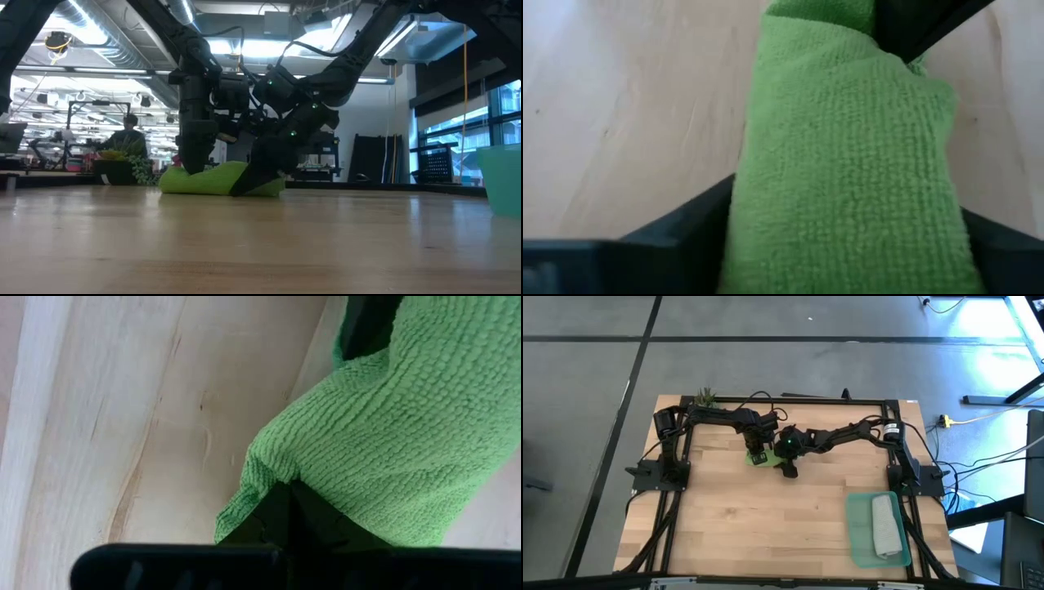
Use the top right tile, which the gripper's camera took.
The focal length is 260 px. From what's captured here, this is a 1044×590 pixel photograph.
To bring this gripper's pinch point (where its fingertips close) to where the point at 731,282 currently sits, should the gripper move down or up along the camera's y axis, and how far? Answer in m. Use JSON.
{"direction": "down", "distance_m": 0.020}

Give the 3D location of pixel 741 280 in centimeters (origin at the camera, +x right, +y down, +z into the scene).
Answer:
(-1.2, 3.7, 7.3)

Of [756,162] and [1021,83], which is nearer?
[756,162]

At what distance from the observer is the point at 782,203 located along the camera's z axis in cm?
7.5

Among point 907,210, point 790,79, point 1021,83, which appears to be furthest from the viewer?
point 1021,83

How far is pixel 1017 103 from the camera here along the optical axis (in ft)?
0.42

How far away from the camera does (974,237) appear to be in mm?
61

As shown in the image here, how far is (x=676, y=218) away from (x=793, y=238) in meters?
0.03

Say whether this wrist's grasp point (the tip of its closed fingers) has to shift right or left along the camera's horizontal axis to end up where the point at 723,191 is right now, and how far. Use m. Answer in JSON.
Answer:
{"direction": "left", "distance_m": 0.030}

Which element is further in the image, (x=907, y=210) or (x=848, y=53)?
(x=848, y=53)

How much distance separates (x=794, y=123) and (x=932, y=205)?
0.148 feet

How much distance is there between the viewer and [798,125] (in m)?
0.08

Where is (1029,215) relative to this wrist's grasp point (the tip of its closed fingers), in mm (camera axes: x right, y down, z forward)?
(94, 11, 2)

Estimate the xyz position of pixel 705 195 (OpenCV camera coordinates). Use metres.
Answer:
(-0.025, 0.015, 0.084)

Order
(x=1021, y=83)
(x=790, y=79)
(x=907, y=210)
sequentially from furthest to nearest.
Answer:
1. (x=1021, y=83)
2. (x=790, y=79)
3. (x=907, y=210)

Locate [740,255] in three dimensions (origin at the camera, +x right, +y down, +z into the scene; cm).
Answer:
(-1.2, 3.1, 7.5)

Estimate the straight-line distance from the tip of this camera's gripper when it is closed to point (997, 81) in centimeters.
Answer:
11.4

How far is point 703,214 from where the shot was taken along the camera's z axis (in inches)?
2.87

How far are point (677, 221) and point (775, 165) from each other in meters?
0.03

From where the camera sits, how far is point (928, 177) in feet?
0.23

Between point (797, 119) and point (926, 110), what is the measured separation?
3.9 cm

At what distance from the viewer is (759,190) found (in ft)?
0.26

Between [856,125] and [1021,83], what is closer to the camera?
[856,125]

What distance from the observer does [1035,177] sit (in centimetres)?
11.7

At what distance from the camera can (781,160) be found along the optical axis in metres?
0.08

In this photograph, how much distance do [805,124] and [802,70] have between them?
22 millimetres
